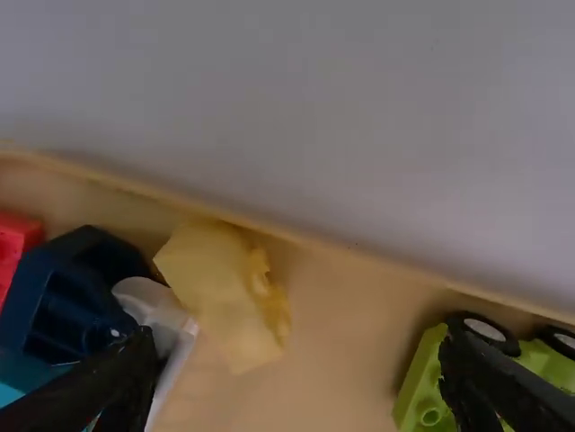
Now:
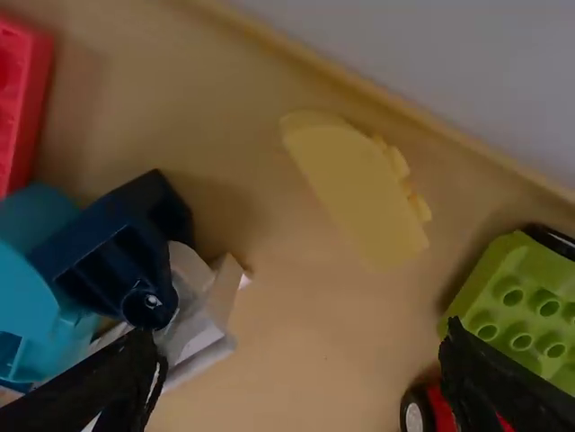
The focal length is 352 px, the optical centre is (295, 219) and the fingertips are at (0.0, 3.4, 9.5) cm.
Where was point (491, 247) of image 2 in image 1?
[424, 337]
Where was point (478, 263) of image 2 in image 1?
[416, 351]
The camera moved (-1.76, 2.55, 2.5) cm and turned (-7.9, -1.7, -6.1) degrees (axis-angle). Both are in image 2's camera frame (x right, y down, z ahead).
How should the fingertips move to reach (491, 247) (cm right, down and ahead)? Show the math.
Same point in image 1: (424, 337)
Lens distortion: small
Without the rotation = (424, 337) rotated by (7.9, 1.7, 6.1) degrees = (420, 299)
Parallax in x = 420 - 491 = -71 px
Pixels from centre = 420 - 295 = 125 px
Depth = (focal length × move right - pixels from centre × move ahead) / parallax = (352 × (-1.76) - 125 × 2.5) / (-71) = (-619.52 - 312.5) / (-71) = -932.02 / (-71) = 13.1 cm
Right of the camera = (x - centre x) × depth / focal length = (491 - 295) × 13.1 / 352 = 7.3 cm
Down from the camera = (y - centre y) × depth / focal length = (247 - 219) × 13.1 / 352 = 1.0 cm
Offset = (right, down, depth) - fingertips = (7.3, 1.0, 13.1) - (0.0, 3.4, 9.5) = (7.3, -2.4, 3.6) cm
Would closing now pinch that exact spot? no
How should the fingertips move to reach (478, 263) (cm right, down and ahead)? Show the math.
Same point in image 1: (416, 351)
Lens distortion: small
Without the rotation = (416, 351) rotated by (7.9, 1.7, 6.1) degrees = (411, 311)
Parallax in x = 411 - 478 = -67 px
Pixels from centre = 411 - 295 = 116 px
Depth = (focal length × move right - pixels from centre × move ahead) / parallax = (352 × (-1.76) - 116 × 2.5) / (-67) = (-619.52 - 290) / (-67) = -909.52 / (-67) = 13.6 cm
Right of the camera = (x - centre x) × depth / focal length = (478 - 295) × 13.6 / 352 = 7.1 cm
Down from the camera = (y - centre y) × depth / focal length = (263 - 219) × 13.6 / 352 = 1.7 cm
Offset = (right, down, depth) - fingertips = (7.1, 1.7, 13.6) - (0.0, 3.4, 9.5) = (7.1, -1.7, 4.1) cm
Would closing now pinch that exact spot? no
